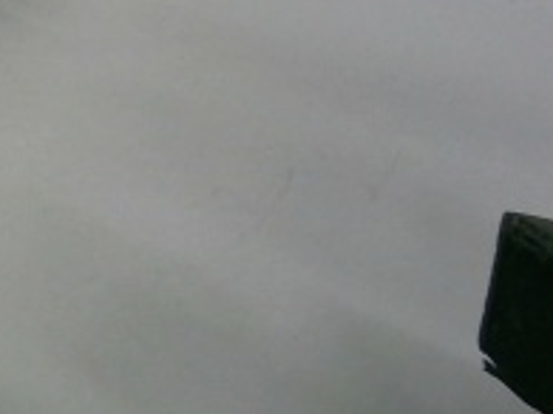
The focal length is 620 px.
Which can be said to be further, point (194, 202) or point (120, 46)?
point (120, 46)

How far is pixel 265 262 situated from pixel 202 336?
0.068 feet

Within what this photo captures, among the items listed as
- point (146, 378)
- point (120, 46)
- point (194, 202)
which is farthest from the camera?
point (120, 46)

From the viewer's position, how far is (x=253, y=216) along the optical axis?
5.41 inches

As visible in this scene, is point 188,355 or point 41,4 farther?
point 41,4

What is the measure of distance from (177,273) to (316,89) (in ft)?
0.20

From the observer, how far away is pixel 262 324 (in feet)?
0.41

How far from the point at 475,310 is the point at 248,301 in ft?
0.15

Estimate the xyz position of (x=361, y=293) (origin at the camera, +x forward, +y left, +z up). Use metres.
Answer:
(0.131, -0.016, -0.017)

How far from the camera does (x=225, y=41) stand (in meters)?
0.16

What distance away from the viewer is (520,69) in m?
0.17

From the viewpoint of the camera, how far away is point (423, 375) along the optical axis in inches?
4.90

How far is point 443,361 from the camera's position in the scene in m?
0.13

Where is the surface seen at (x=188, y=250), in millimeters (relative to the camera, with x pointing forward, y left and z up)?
(132, 19, -9)

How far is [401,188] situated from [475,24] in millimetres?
56

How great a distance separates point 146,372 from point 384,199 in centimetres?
6.4

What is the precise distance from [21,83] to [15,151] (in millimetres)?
21

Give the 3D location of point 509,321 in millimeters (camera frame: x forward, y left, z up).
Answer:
(88, -29, -15)

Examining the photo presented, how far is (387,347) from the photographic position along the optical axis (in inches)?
4.98

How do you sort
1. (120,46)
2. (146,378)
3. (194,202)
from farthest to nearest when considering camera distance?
1. (120,46)
2. (194,202)
3. (146,378)

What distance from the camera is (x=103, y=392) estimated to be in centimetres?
11.5

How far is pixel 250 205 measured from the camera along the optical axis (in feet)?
0.46

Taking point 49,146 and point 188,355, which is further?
point 49,146
